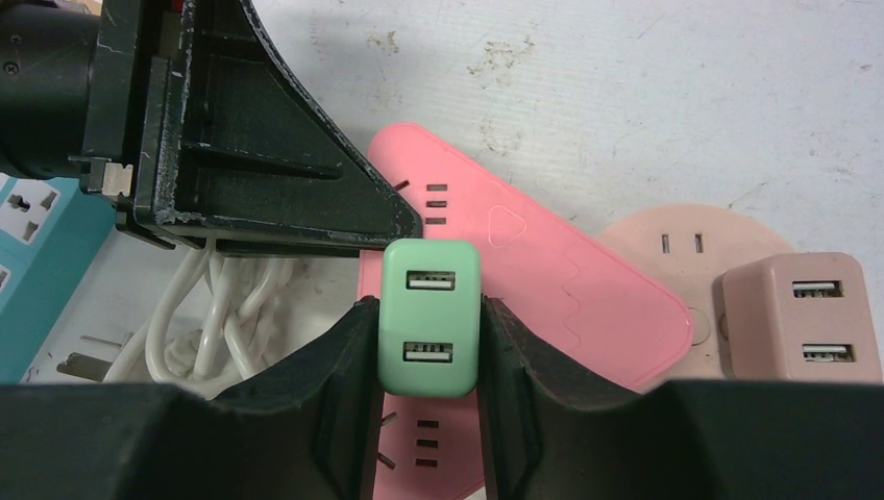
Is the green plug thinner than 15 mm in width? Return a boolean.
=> False
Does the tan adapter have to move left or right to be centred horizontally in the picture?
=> Left.
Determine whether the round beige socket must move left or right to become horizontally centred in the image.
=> Left.
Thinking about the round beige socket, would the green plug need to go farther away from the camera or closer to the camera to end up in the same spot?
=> Farther.
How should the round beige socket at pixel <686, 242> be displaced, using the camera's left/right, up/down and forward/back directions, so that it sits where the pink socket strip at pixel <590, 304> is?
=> 48 mm left, 21 mm down and 29 mm back.
